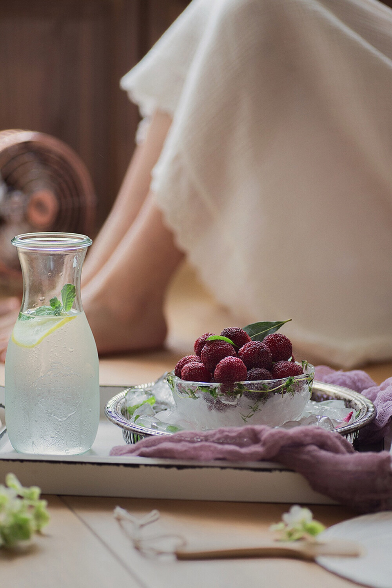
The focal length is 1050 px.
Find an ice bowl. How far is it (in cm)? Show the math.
Pixel: (242, 400)
Edge pixels: (176, 404), (309, 397)
Size in the image = √((309 - 176)² + (404 - 397)²) = 133 px
True size ≈ 11.0 cm
Depth = focal length × true size / size in the image = 1050 × 11.0 / 133 = 86.8 cm
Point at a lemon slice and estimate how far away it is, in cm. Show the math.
Pixel: (37, 329)
Edge pixels: (11, 338), (76, 315)
Size in the image = √((76 - 11)² + (338 - 315)²) = 69 px
True size ≈ 5.6 cm
Depth = focal length × true size / size in the image = 1050 × 5.6 / 69 = 85.2 cm
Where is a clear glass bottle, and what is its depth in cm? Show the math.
Pixel: (51, 352)
Edge pixels: (51, 234), (53, 452)
Size in the image = √((53 - 51)² + (452 - 234)²) = 218 px
True size ≈ 18.0 cm
Depth = focal length × true size / size in the image = 1050 × 18.0 / 218 = 86.7 cm
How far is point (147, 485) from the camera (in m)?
0.822
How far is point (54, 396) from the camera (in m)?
0.856
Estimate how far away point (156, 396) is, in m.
0.972
